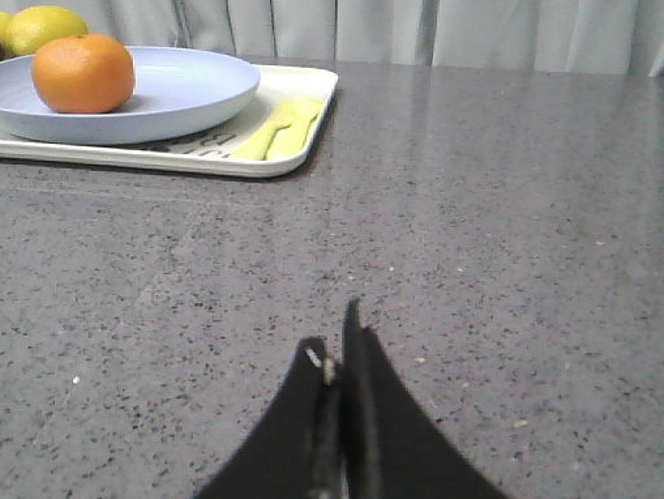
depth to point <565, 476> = 0.214 m
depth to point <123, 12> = 0.748 m
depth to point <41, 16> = 0.587 m
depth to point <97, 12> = 0.746 m
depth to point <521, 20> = 0.690 m
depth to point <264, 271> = 0.317 m
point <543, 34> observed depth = 0.700 m
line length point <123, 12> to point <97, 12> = 0.030 m
